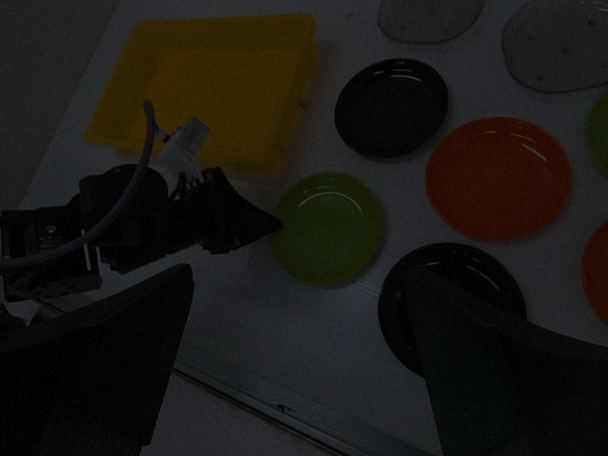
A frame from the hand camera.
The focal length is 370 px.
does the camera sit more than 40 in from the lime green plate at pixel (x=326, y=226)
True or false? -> False
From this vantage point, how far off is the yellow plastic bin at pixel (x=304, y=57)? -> About 20.8 in
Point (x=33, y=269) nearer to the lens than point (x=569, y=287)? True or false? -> True
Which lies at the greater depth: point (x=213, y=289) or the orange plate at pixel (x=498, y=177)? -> Point (x=213, y=289)
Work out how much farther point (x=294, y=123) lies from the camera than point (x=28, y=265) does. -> About 9.7 in
